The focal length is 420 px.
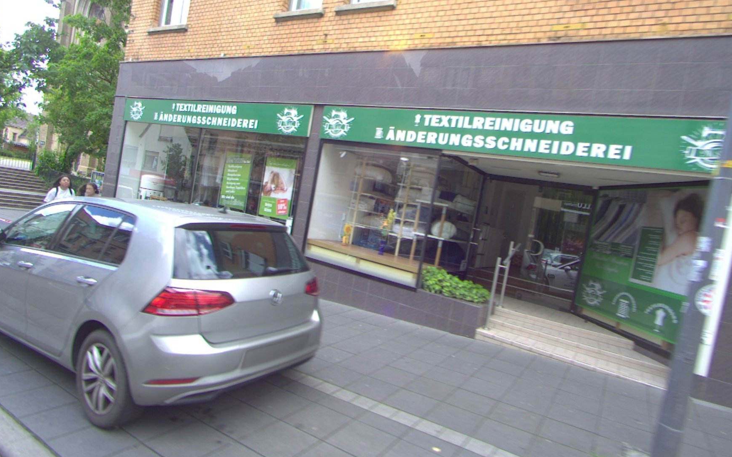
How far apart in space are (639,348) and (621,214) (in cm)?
197

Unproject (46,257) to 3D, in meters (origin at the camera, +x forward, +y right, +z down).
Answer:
(3.31, -2.50, 0.22)

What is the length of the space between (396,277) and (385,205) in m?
2.51

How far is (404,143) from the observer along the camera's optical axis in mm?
6483

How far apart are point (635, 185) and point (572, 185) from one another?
119 centimetres

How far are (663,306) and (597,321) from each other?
3.91 feet

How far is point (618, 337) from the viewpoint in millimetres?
5797

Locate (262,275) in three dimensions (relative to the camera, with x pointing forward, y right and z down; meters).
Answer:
(3.04, -0.75, 0.33)

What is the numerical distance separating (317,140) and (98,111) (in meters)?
17.9

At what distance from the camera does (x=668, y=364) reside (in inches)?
200

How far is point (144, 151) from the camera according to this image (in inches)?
457

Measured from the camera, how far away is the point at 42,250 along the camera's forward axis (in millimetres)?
3313

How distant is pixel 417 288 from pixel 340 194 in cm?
272

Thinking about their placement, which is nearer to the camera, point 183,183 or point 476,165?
point 476,165

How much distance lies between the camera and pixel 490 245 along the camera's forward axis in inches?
378

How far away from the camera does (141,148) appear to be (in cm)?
1147

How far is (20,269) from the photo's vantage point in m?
3.32

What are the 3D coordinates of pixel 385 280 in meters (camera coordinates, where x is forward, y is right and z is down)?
(6.55, 0.31, 0.78)

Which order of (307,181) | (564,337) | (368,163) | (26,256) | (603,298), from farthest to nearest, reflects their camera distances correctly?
(368,163) → (307,181) → (603,298) → (564,337) → (26,256)

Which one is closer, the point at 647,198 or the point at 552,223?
the point at 647,198

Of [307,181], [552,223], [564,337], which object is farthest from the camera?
[552,223]

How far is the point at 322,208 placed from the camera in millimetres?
7756

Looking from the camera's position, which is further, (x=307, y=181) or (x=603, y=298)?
(x=307, y=181)
